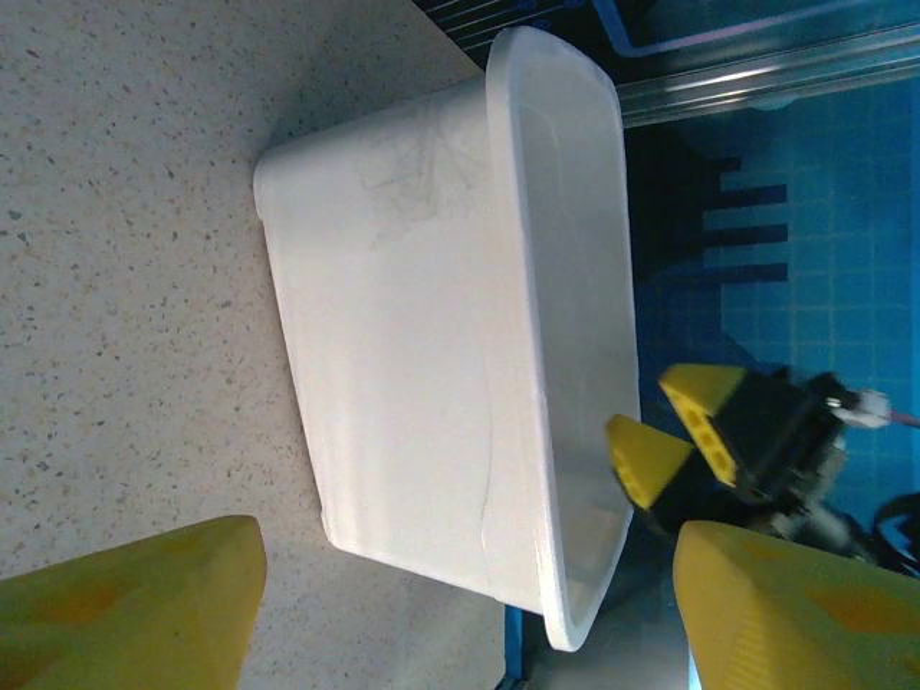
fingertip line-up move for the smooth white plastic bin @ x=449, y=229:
Left: 1.0 cm; up: 0.2 cm
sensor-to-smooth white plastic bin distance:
26.1 cm
